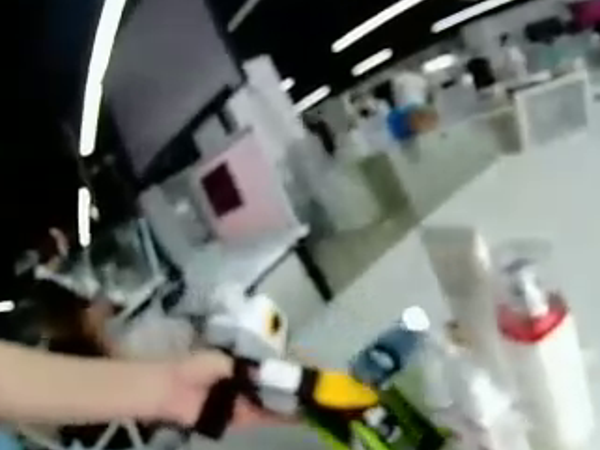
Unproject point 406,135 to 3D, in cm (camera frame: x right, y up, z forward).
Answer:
(78.9, 71.2, 295.2)

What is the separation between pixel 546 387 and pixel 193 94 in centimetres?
71.1

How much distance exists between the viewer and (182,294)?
3.028ft

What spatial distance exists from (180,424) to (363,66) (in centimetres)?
529.6

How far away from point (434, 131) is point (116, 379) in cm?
271.1

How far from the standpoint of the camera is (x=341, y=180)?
374.6cm

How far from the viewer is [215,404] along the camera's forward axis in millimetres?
340

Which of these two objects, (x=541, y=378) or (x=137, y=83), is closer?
(x=541, y=378)

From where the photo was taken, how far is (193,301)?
0.816m

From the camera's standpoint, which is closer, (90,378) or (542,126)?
(90,378)

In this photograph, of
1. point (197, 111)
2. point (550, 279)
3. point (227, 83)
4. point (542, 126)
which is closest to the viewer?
point (550, 279)

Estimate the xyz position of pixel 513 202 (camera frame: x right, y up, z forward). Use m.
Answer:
(0.422, 0.058, 0.719)

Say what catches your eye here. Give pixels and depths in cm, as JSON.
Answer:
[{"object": "tall white tube", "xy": [457, 275], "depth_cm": 23.8}, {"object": "green-and-black packet", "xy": [382, 435], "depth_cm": 27.9}, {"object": "red collar", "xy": [533, 325], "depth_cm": 18.9}, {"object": "blue-capped bottle", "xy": [395, 346], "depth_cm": 31.8}]

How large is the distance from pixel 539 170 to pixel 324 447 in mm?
805

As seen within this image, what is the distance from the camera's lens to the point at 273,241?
2.711 feet

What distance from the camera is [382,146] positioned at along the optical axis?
127.33 inches

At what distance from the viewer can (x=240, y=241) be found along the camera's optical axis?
0.957 metres

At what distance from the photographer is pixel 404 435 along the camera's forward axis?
0.922 feet
